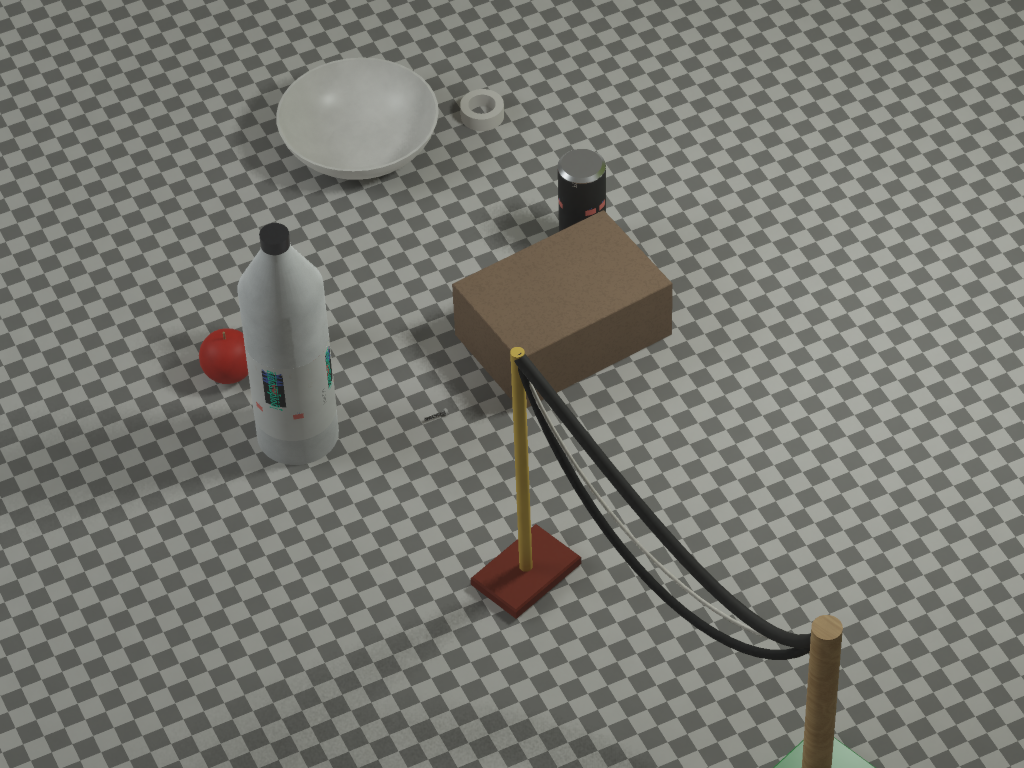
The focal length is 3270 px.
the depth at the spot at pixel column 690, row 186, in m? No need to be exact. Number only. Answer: 3.7
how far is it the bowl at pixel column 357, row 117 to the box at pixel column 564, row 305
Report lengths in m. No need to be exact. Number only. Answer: 0.5
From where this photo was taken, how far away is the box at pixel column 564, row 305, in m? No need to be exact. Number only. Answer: 3.5
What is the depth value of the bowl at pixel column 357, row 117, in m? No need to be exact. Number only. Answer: 3.8
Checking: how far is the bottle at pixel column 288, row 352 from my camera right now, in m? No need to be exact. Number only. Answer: 3.3
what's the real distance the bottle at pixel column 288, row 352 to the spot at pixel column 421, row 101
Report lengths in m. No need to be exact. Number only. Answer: 0.6
